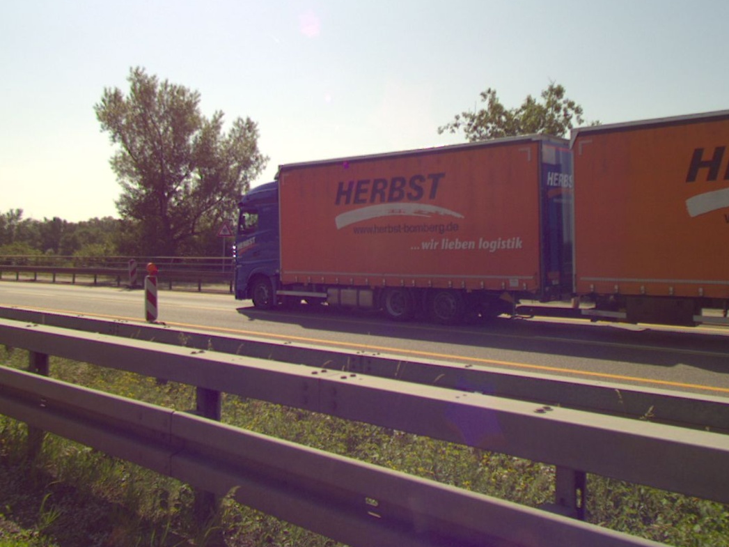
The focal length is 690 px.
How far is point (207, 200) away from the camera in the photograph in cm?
3679

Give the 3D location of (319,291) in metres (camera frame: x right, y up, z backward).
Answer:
(-1.18, -0.46, -18.50)

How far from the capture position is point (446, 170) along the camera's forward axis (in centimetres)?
1557

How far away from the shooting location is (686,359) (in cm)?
1200

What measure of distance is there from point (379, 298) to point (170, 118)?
26.9m

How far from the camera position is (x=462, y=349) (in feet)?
42.7

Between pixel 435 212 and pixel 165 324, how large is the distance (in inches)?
305

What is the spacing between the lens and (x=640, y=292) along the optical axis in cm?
1534

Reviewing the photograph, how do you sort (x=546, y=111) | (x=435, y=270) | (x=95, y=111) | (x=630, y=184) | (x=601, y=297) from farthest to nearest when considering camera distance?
(x=95, y=111)
(x=546, y=111)
(x=435, y=270)
(x=630, y=184)
(x=601, y=297)

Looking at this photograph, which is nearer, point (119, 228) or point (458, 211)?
point (458, 211)

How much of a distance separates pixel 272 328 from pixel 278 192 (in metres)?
4.46

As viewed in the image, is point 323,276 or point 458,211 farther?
point 323,276

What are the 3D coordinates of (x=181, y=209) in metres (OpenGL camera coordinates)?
(-11.04, 3.75, -41.57)

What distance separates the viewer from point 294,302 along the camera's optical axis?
19121 millimetres

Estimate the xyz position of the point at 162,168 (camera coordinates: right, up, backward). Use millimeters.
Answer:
(-11679, 5931, -39824)

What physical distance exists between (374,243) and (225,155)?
2365cm

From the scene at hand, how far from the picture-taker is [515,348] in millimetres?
13030

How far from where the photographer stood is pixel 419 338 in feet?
48.2

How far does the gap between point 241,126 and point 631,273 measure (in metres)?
31.6

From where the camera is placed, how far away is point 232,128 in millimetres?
42485

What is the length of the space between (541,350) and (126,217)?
104 ft

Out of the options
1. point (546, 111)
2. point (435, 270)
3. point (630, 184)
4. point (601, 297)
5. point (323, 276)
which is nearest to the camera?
point (601, 297)
